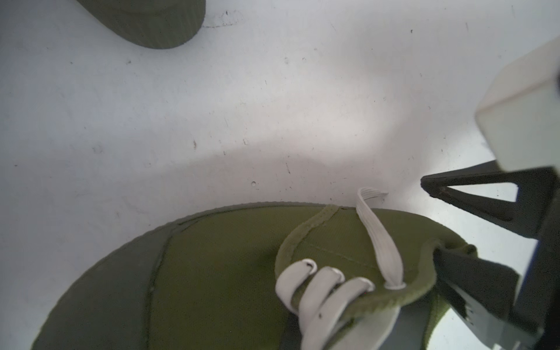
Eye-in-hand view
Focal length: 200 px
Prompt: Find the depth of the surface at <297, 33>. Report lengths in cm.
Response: 16.5 centimeters

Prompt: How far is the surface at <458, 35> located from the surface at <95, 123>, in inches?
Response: 14.0 inches

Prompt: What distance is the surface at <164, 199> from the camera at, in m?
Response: 0.135 meters

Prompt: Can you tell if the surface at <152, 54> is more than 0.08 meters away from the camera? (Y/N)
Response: Y

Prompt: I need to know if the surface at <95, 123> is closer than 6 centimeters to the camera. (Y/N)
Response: N

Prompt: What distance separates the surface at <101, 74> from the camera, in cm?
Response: 12.3 centimeters

